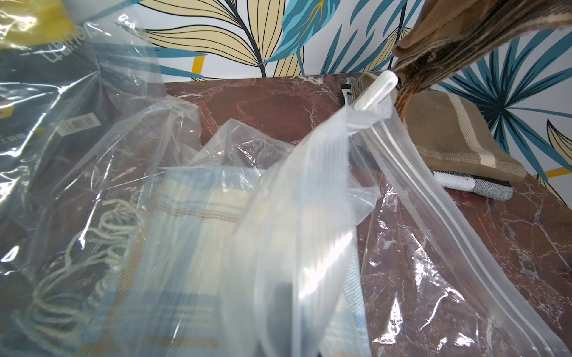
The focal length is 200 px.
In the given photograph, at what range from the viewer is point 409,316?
0.796 feet

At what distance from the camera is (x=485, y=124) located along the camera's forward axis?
44.0cm

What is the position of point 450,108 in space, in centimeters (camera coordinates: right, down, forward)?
(35.9, -14.2, 43.4)

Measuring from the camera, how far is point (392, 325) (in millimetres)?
234

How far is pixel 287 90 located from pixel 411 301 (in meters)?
0.42

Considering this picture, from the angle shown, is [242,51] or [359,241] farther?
[242,51]

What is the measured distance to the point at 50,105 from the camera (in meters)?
0.19

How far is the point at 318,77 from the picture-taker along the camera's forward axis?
0.51m

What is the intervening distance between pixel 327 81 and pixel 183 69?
12.95 inches

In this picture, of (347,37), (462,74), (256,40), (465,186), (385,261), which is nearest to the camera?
(385,261)

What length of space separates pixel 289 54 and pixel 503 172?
1.575 ft

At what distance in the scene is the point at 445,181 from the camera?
0.36 meters

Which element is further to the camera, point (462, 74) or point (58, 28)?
point (462, 74)

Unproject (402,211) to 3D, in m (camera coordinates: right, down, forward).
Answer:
(0.192, 0.053, 0.328)

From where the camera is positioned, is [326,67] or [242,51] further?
[326,67]

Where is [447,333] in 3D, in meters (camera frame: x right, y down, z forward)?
(0.196, 0.176, 0.240)

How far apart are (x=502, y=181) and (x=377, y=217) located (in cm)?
27.5

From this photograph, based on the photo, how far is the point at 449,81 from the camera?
617 mm

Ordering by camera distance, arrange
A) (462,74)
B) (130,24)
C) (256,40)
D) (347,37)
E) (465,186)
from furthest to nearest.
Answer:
(462,74), (347,37), (256,40), (465,186), (130,24)

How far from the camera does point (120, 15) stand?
0.31 m

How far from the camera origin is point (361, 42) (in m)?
0.54

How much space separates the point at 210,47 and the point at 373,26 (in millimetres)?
416

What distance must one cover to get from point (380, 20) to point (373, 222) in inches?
19.77
